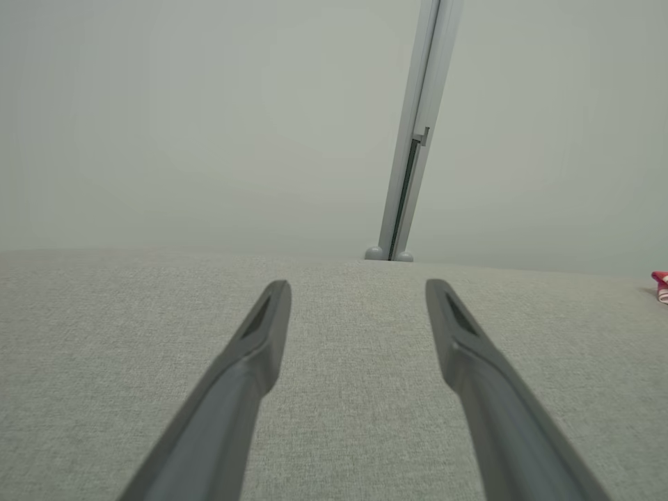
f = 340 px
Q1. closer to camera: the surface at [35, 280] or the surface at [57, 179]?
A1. the surface at [35, 280]

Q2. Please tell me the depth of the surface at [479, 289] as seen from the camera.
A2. 14.7 inches

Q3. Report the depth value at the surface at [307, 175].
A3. 26.7 inches

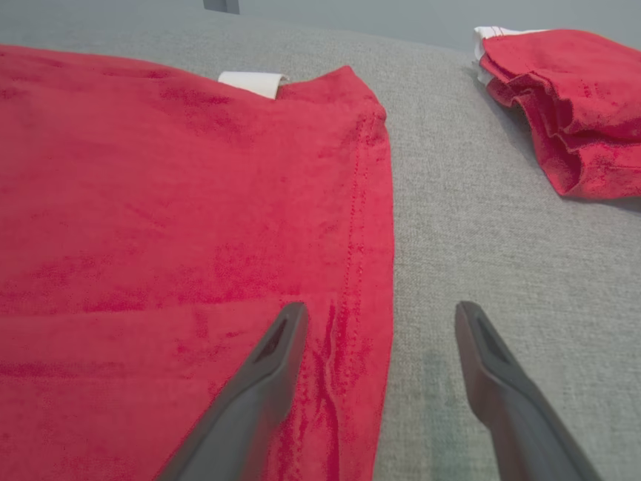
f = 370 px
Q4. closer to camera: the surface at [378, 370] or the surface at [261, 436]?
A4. the surface at [261, 436]

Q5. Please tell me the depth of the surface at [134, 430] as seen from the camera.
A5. 3.6 inches

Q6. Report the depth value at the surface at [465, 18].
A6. 20.7 inches

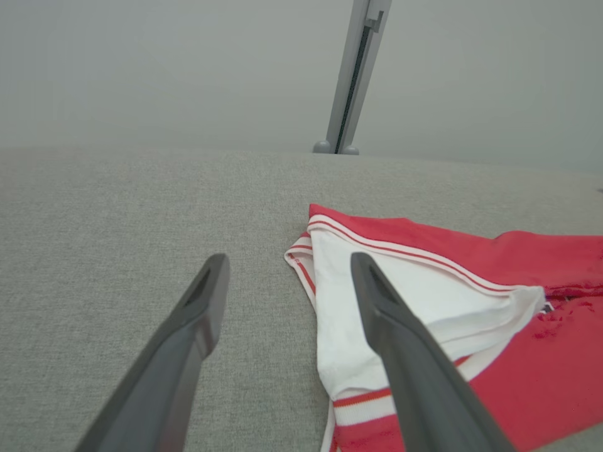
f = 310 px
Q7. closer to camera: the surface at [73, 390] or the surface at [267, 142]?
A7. the surface at [73, 390]

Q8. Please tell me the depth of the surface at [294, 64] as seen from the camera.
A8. 24.0 inches

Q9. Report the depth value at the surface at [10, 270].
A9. 8.1 inches

